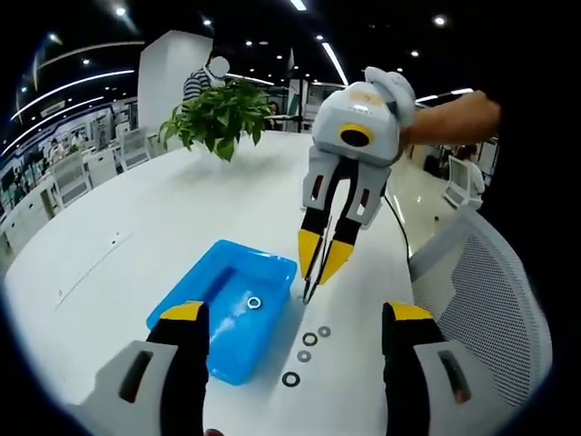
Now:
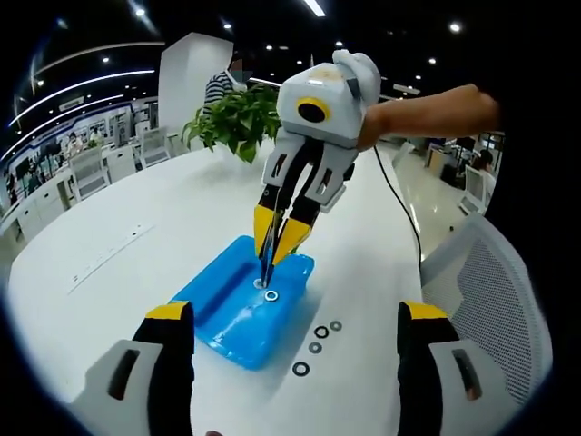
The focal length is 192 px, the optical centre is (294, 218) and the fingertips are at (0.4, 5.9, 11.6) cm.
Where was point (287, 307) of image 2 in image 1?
[272, 315]
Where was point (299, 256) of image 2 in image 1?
[280, 260]
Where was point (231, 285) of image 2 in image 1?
[213, 293]
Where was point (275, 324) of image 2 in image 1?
[261, 334]
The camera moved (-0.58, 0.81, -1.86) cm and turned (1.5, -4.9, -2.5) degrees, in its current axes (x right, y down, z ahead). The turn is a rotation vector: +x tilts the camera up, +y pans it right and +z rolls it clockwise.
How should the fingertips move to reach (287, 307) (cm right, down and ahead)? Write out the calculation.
Match in image 1: (272, 315)
Lens distortion: too large to triangulate
Estimated depth ~ 19.6 cm
Right of the camera ~ -0.8 cm
Down from the camera ~ 9.8 cm
Offset = (right, down, depth) - fingertips = (-0.8, 9.8, 19.6) - (0.4, 5.9, 11.6) = (-1.2, 3.9, 8.0) cm
If I closed now, would that point be between the fingertips? no
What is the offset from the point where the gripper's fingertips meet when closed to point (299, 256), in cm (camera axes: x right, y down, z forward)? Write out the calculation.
Match in image 1: (280, 260)
Lens distortion: small
Corrected for the turn = (280, 260) rotated by (-1.5, 4.9, 2.5) degrees = (294, 265)
Disparity in y = 265 - 256 = 9 px, too small to triangulate
Estimated depth ~ 26.2 cm
Right of the camera = (x - centre x) * depth / focal length = (299 - 294) * 26.2 / 192 = 0.7 cm
Down from the camera = (y - centre y) * depth / focal length = (256 - 218) * 26.2 / 192 = 5.2 cm
Offset = (right, down, depth) - fingertips = (0.7, 5.2, 26.2) - (0.4, 5.9, 11.6) = (0.3, -0.7, 14.6) cm
If I closed now, would that point be between the fingertips? no
